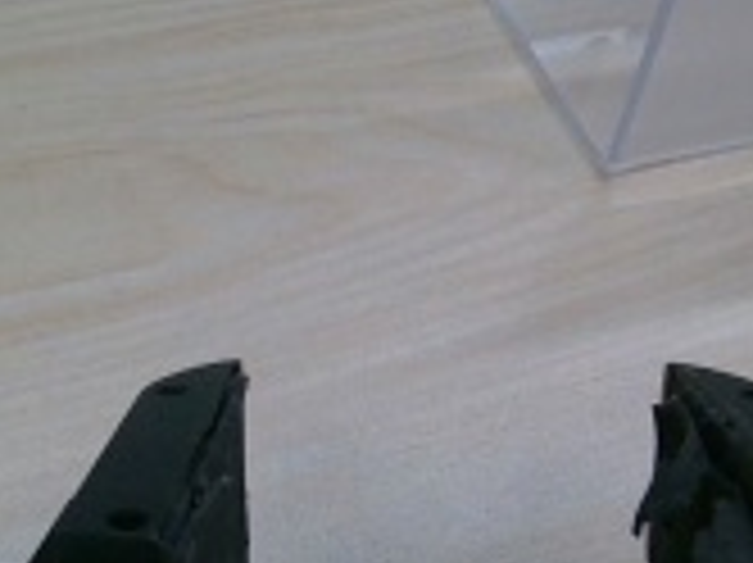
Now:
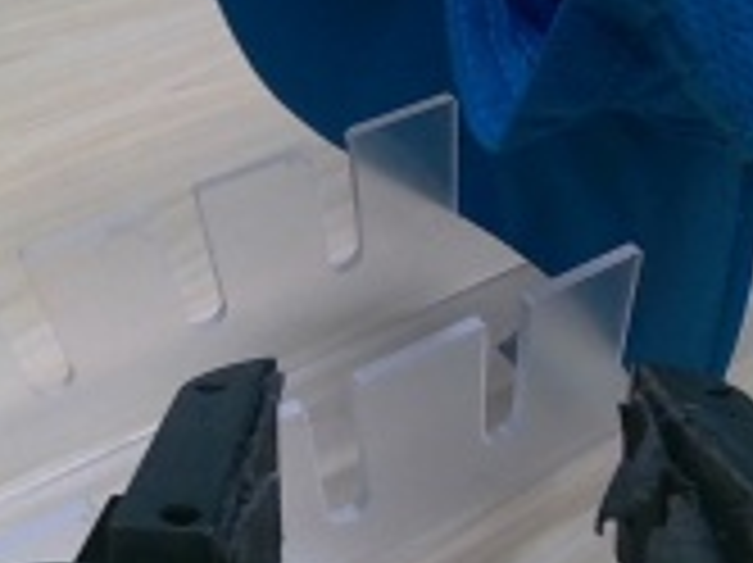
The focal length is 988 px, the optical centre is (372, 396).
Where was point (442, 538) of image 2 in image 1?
out of view
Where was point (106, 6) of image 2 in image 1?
out of view
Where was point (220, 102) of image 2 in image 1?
out of view
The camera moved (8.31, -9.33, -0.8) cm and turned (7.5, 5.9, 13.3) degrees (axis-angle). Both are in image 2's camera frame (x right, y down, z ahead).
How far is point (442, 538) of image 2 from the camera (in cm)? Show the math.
Match in image 1: out of view, so can't triangulate
Depth: about 23.1 cm
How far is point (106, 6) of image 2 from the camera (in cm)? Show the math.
Match in image 1: out of view, so can't triangulate
Depth: about 39.7 cm
